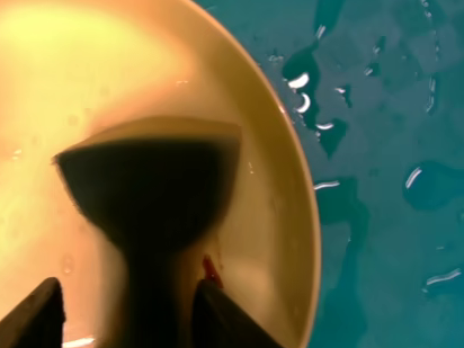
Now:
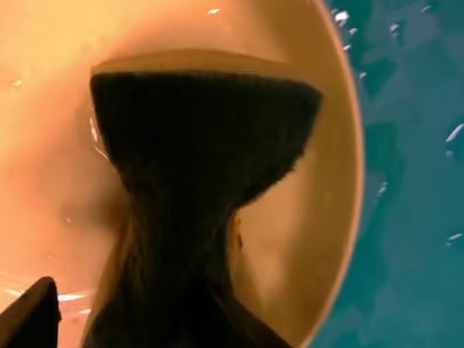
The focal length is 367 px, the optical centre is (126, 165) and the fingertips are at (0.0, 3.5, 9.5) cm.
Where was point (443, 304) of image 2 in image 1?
out of view
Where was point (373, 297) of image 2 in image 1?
[356, 347]
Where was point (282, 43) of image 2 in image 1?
[239, 107]
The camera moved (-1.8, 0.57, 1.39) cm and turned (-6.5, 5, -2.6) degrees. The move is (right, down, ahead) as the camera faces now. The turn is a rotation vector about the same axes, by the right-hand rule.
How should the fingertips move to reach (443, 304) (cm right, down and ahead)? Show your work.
Match in image 1: out of view, so can't triangulate
Depth: about 11.5 cm
Right of the camera: about 10.1 cm
Down from the camera: about 4.4 cm
From the fingertips = (right, down, depth) - fingertips = (10.1, 4.4, 11.5) - (0.0, 3.5, 9.5) = (10.1, 0.9, 2.0) cm
Between the fingers? no
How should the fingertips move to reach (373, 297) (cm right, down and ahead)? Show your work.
Match in image 1: (356, 347)
Lens distortion: small
Corrected for the turn = (356, 347) rotated by (6.5, -5, 2.6) degrees = (297, 299)
Shift in x = 297 - 373 = -76 px
Pixels from centre = 297 - 126 = 171 px
Depth = (focal length * move right - pixels from centre * move ahead) / shift = (367 * (-1.8) - 171 * 1.39) / (-76) = (-660.6 - 237.69) / (-76) = -898.29 / (-76) = 11.8 cm
Right of the camera: about 8.1 cm
Down from the camera: about 4.3 cm
From the fingertips = (right, down, depth) - fingertips = (8.1, 4.3, 11.8) - (0.0, 3.5, 9.5) = (8.1, 0.8, 2.3) cm
Between the fingers? no
